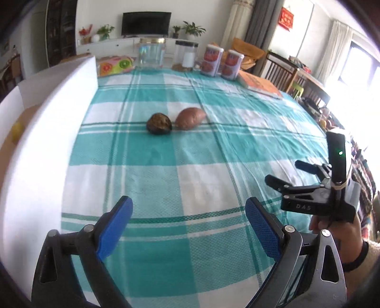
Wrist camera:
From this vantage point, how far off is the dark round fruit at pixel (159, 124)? About 23.1 cm.
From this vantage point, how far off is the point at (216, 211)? About 17.7 cm.
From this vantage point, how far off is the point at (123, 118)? About 25.7 cm.
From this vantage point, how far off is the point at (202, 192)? About 19.1 cm.
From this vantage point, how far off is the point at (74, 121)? About 20.0 cm.
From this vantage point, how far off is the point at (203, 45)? About 219.1 cm.
